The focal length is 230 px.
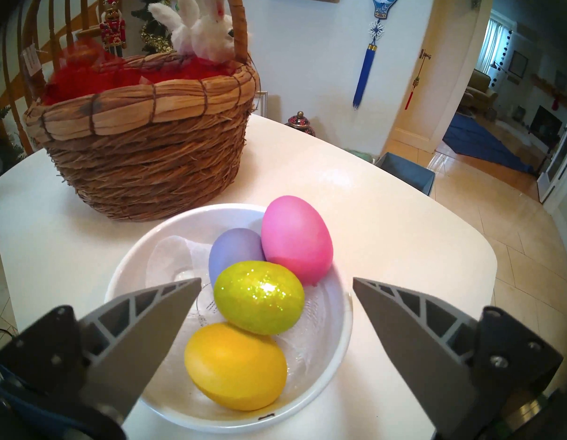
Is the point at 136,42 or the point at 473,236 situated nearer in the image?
the point at 473,236

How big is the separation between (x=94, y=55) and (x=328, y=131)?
1295mm

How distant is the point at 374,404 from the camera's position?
0.428 ft

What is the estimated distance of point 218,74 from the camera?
0.802 ft

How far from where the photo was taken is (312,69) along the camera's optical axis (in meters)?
1.23

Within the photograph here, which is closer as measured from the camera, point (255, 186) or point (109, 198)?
point (109, 198)

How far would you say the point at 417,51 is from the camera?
97.1 centimetres

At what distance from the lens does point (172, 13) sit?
229mm

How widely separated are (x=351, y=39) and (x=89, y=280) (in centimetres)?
143.6

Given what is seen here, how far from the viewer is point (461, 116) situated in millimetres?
3344

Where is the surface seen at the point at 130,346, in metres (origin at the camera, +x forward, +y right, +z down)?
(0.063, -0.048, 0.040)

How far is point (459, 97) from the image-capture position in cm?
183.9

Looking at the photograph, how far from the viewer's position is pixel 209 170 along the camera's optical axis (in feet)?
0.71

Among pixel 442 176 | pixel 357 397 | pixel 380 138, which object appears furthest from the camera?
pixel 442 176

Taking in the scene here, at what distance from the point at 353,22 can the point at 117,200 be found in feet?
4.53

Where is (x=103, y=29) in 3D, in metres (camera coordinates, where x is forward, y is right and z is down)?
(0.670, -0.715, -0.763)

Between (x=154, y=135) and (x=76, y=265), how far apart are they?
13.8 cm

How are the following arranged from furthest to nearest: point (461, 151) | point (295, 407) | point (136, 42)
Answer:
1. point (461, 151)
2. point (136, 42)
3. point (295, 407)

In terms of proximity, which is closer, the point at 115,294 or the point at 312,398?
the point at 312,398

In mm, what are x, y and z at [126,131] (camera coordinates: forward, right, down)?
(143, -108, -61)

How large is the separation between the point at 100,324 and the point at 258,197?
215mm

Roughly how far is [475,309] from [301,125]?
1.22 m

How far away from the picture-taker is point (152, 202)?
200 mm
